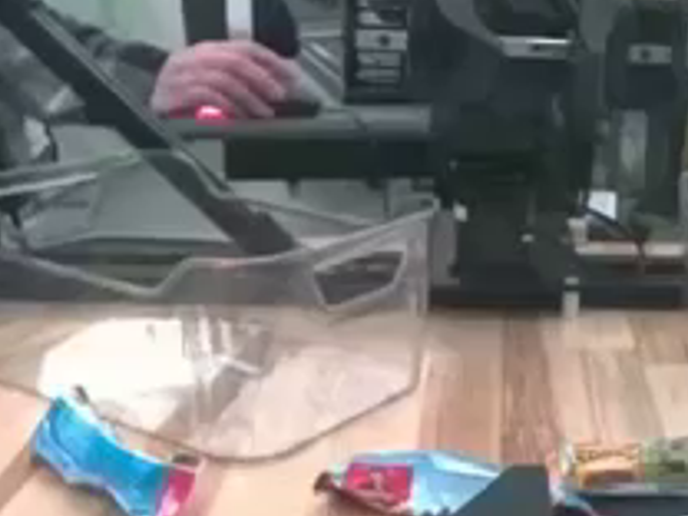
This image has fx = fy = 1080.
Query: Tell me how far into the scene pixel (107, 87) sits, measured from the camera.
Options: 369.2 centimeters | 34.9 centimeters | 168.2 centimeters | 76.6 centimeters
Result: 76.6 centimeters
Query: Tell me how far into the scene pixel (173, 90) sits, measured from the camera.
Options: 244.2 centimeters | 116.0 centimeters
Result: 116.0 centimeters
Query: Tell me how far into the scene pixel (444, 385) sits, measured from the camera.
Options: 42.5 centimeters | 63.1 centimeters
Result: 63.1 centimeters
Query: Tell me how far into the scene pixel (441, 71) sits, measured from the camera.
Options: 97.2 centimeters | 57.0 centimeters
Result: 57.0 centimeters
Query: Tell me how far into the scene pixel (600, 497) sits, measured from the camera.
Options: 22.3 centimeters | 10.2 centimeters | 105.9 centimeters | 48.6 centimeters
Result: 48.6 centimeters
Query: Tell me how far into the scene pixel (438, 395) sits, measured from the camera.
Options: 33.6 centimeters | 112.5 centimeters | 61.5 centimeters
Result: 61.5 centimeters
